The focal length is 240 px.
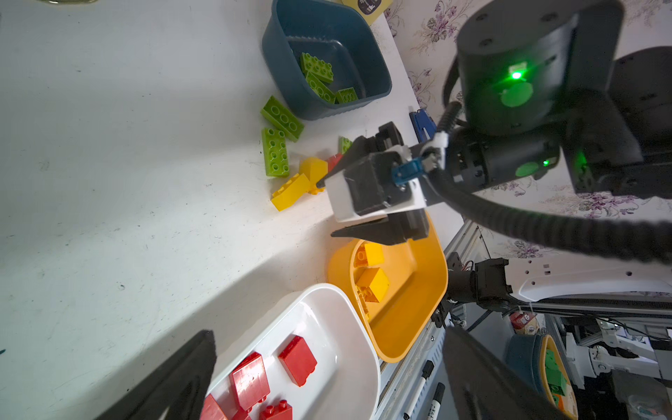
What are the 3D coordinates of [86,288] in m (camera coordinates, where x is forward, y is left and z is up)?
(0.195, 0.202, -0.063)

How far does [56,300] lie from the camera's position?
18.4cm

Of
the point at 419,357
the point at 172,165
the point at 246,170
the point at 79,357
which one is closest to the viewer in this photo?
the point at 79,357

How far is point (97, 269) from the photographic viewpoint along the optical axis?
0.201 metres

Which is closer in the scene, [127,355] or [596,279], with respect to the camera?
[127,355]

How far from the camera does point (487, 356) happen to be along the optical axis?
0.245ft

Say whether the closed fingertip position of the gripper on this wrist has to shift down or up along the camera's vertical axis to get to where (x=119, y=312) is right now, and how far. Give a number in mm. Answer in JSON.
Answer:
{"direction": "down", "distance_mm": 35}

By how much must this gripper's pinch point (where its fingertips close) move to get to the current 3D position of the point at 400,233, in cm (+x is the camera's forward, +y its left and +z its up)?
(11.4, -6.2, 2.9)

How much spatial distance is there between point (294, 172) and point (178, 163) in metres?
0.146

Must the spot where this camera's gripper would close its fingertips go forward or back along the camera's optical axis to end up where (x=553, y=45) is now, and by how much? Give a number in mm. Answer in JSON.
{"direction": "forward", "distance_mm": 25}

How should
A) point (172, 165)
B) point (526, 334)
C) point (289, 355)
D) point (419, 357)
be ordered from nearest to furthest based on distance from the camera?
point (172, 165)
point (289, 355)
point (419, 357)
point (526, 334)

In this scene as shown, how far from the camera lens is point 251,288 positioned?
278mm

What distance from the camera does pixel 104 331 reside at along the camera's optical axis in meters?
0.196

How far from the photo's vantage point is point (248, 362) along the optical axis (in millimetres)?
244

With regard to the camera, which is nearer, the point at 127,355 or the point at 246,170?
the point at 127,355

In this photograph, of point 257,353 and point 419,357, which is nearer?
point 257,353

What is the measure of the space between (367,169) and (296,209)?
215mm

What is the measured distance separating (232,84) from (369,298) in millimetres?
348

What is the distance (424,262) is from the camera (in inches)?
18.64

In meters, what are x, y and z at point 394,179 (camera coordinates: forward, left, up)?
(0.148, -0.040, 0.016)

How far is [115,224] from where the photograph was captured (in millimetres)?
215

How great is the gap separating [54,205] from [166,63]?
0.577ft

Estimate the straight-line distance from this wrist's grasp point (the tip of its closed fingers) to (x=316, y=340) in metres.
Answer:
0.249

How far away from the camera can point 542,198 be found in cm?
64.9

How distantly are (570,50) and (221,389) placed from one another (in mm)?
359

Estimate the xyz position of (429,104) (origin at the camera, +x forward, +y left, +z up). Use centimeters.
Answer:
(75.1, -31.3, 30.4)

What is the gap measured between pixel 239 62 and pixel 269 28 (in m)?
0.059
